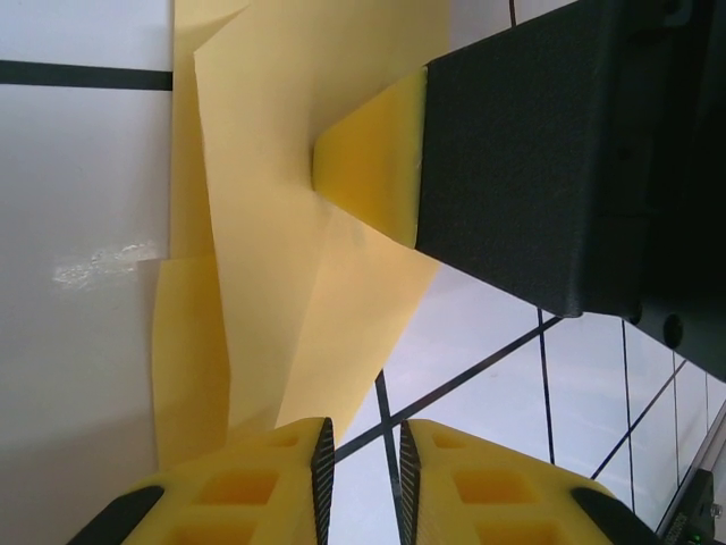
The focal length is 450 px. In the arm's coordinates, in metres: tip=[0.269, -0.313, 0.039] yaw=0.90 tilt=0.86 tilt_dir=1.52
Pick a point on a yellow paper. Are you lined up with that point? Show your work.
Yellow paper: at (321, 294)
Spot straight below the gripper: (288, 407)
Offset right in the image ≈ 0.010 m
Offset up in the image ≈ 0.028 m
Image right, in the arm's axes = (cos(yaw), sin(yaw)) = (cos(0.90), sin(0.90)) = (0.622, 0.783)
Image up, in the arm's axes = (-sin(yaw), cos(yaw)) = (-0.783, 0.622)
Move = offset right · image right + offset up · image up = 0.010 · (0.622, 0.783) + 0.028 · (-0.783, 0.622) = (-0.016, 0.025) m
New position = tip + move = (0.269, -0.313) + (-0.016, 0.025) = (0.253, -0.288) m
Distance to move = √((-0.016)² + 0.025²) = 0.030 m
Lined up (within 0.02 m)? 0.030 ≥ 0.02, so no
